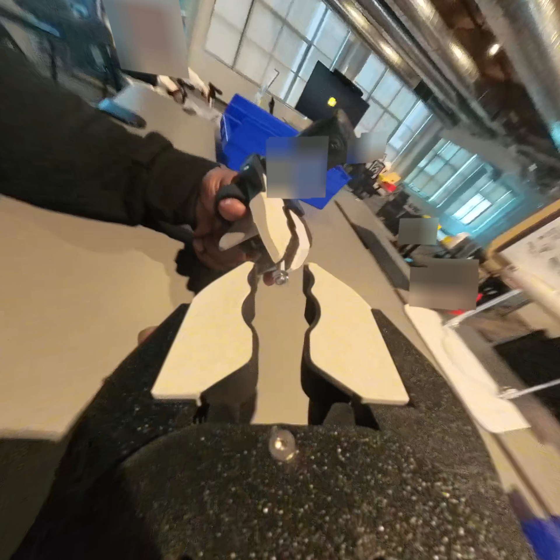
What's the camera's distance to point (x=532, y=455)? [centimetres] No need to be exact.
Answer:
About 34 cm.
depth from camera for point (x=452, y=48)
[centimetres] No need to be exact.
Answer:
About 391 cm.
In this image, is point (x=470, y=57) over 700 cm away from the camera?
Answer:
No.
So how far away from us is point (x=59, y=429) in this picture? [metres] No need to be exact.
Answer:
About 0.13 m.
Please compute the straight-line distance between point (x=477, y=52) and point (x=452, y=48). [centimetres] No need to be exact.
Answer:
About 40 cm.
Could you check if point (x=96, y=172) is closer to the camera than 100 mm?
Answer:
No.
